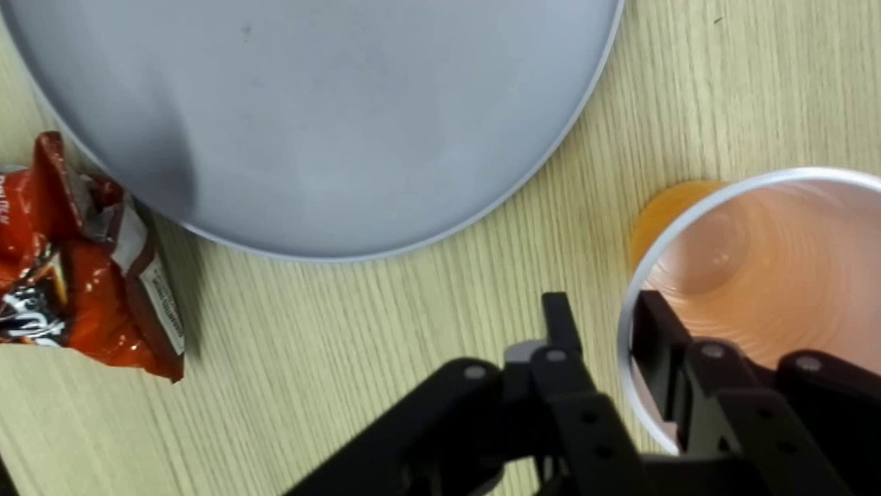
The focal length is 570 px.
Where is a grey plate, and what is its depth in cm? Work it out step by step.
Position in the image: (333, 119)
Edge pixels: (63, 128), (569, 128)
Span in the image = 569 - 63 = 506 px
True span ≈ 22.2 cm
Depth = focal length × true span / span in the image = 570 × 22.2 / 506 = 25.0 cm
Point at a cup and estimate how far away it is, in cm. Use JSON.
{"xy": [868, 259], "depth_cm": 20.9}
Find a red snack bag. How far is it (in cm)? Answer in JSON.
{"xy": [101, 289], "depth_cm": 23.0}
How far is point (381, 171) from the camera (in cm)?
26.2
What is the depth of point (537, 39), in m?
0.245
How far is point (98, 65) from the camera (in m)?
0.256
